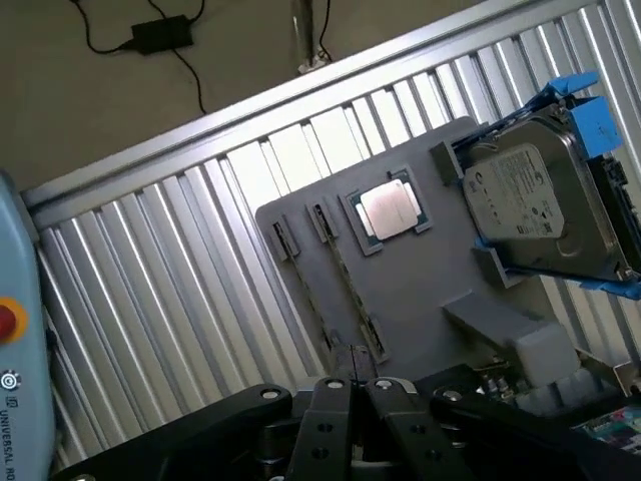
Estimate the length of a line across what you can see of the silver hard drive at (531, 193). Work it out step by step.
Real span ≈ 9.9 cm
Endpoints: (504, 130), (567, 275)
Span in pixels = √((567 - 504)² + (275 - 130)²) = 158 px
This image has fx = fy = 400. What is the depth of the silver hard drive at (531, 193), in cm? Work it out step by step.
Depth = focal length × real span / span in pixels = 400 × 9.9 / 158 = 25.1 cm
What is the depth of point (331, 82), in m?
0.35
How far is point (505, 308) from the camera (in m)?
0.28
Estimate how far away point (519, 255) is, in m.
0.29
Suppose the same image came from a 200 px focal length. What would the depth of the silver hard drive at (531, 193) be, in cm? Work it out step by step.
Depth = focal length × real span / span in pixels = 200 × 9.9 / 158 = 12.5 cm
